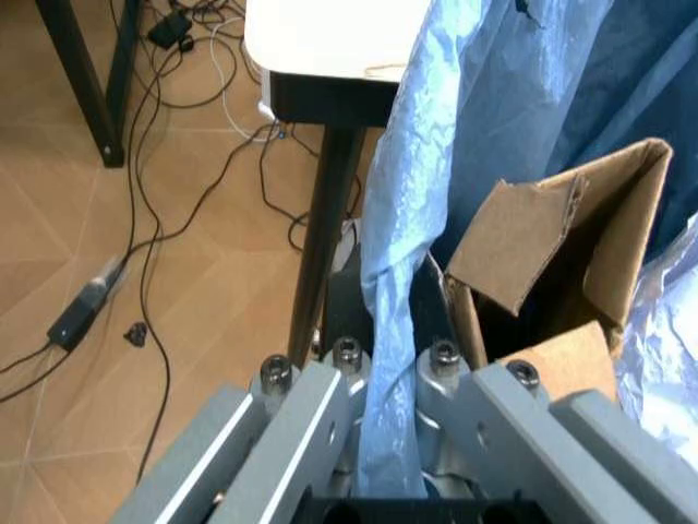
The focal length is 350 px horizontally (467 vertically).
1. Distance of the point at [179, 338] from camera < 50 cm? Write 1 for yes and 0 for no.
0
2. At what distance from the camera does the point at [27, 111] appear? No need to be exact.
109 cm
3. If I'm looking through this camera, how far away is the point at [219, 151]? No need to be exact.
111 cm
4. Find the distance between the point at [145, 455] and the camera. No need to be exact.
75 cm
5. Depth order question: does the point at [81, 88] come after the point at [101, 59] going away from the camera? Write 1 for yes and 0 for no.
0
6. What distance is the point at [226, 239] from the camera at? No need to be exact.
98 cm
